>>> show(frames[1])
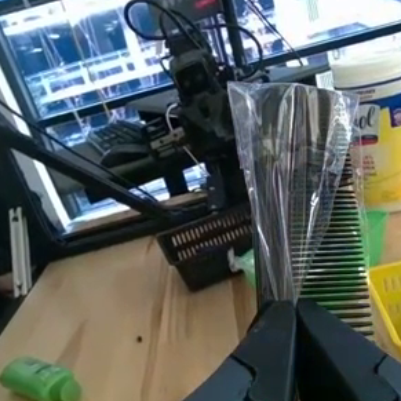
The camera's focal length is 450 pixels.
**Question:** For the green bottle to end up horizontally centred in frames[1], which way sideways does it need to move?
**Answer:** right

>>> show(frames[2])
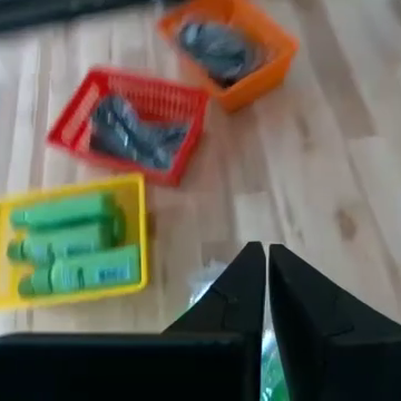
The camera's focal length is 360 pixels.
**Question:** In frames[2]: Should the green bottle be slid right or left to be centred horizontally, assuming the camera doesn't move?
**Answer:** right

